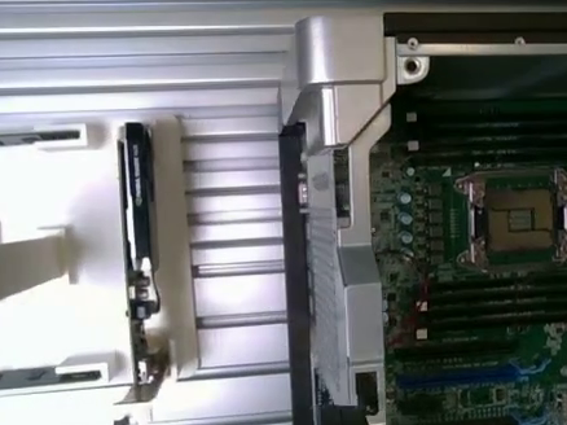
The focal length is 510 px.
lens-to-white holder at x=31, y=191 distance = 0.371 m
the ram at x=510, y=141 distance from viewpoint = 0.382 m
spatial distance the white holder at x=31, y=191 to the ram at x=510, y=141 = 0.356 m
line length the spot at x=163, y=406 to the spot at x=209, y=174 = 0.180 m
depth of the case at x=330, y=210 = 0.247 m
